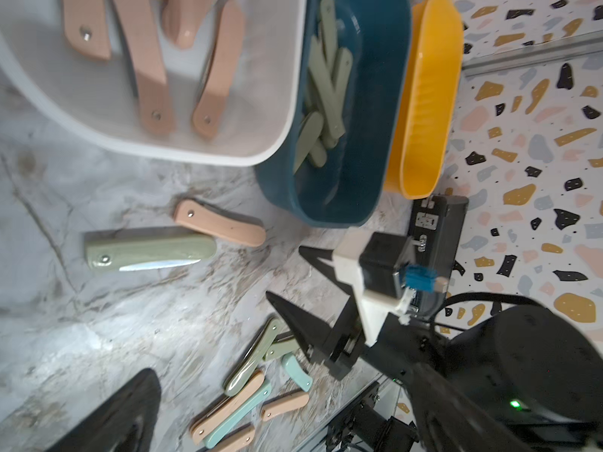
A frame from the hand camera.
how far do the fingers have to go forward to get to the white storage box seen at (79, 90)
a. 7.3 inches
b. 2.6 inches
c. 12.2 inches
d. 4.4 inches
d
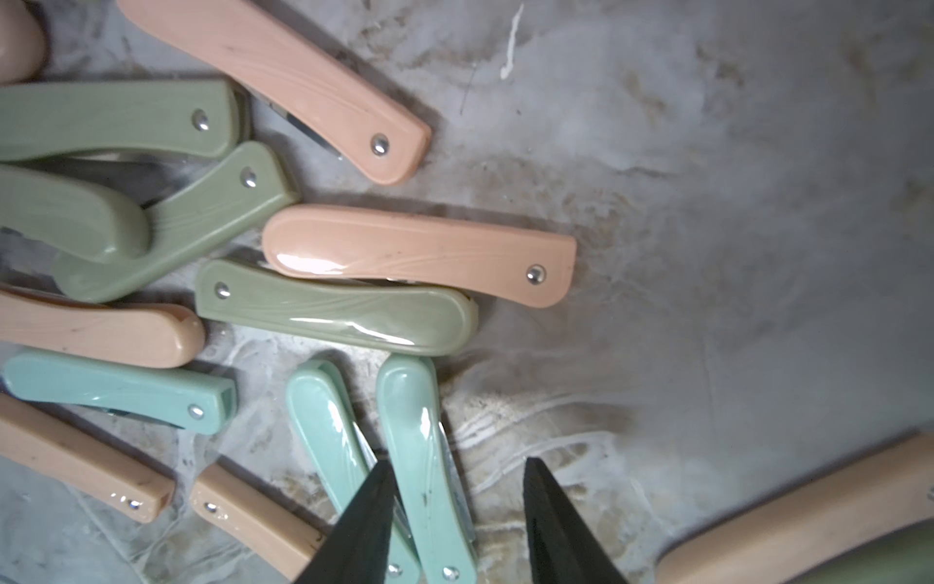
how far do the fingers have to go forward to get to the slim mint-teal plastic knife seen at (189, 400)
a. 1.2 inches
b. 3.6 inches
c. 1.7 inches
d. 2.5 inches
a
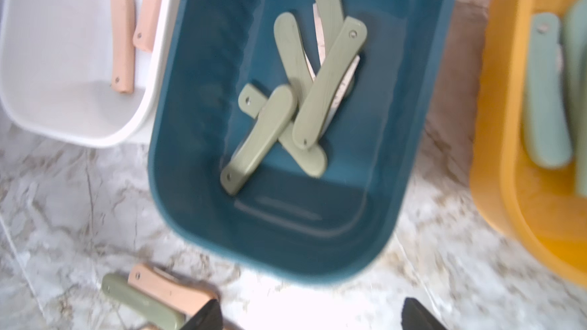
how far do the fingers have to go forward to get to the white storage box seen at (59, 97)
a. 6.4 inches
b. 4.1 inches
a
